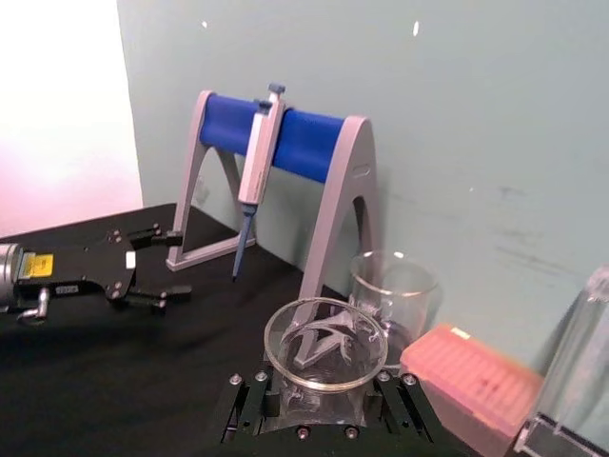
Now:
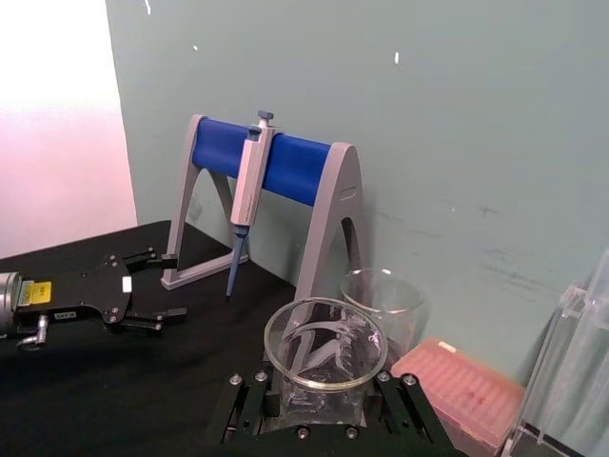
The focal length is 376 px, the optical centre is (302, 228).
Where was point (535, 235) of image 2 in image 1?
[559, 216]
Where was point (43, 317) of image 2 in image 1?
[44, 290]
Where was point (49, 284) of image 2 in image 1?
[50, 257]
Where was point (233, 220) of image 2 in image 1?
[241, 198]
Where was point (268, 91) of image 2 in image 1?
[279, 68]
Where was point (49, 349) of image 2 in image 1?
[50, 325]
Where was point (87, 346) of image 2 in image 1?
[90, 324]
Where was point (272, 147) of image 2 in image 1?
[283, 122]
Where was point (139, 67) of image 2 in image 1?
[147, 45]
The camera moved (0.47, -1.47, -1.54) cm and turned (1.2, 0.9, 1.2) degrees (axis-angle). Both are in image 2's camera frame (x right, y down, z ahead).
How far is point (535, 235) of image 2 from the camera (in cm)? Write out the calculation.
Match in image 1: (559, 216)
Lens distortion: small
Without the rotation = (559, 216) rotated by (-1.2, -0.9, -1.2) degrees = (550, 219)
Disparity in y = 219 - 235 = -16 px
Pixels from centre = 219 - 228 = -9 px
Depth = (focal length * move down - pixels from centre * move ahead) / disparity = (376 * (-1.47) - (-9) * (-1.54)) / (-16) = (-552.72 - 13.86) / (-16) = -566.58 / (-16) = 35.4 cm
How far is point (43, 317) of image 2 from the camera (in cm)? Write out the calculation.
Match in image 1: (44, 290)
Lens distortion: small
Without the rotation = (44, 290) rotated by (-1.2, -0.9, -1.2) degrees = (36, 304)
Disparity in y = 304 - 317 = -13 px
Pixels from centre = 304 - 228 = 76 px
Depth = (focal length * move down - pixels from centre * move ahead) / disparity = (376 * (-1.47) - 76 * (-1.54)) / (-13) = (-552.72 - (-117.04)) / (-13) = -435.68 / (-13) = 33.5 cm
